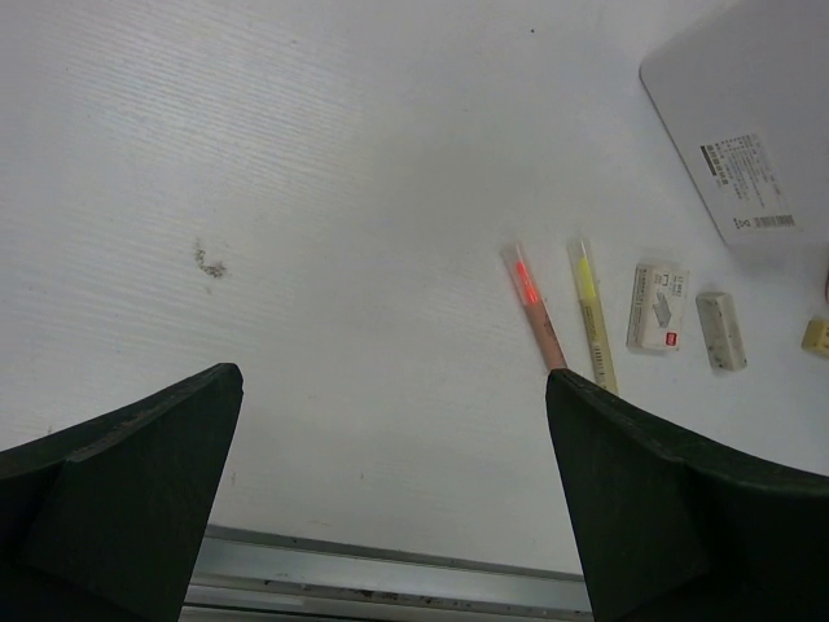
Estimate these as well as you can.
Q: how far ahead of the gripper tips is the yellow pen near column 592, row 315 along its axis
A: 4.9 inches.
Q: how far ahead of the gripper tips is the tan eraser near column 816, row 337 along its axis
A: 5.5 inches.
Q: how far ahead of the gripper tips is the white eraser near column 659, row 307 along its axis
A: 5.1 inches.
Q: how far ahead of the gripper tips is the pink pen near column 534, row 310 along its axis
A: 4.7 inches.
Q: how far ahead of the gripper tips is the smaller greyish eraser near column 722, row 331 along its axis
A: 4.9 inches.
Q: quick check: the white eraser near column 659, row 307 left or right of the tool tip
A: Right.
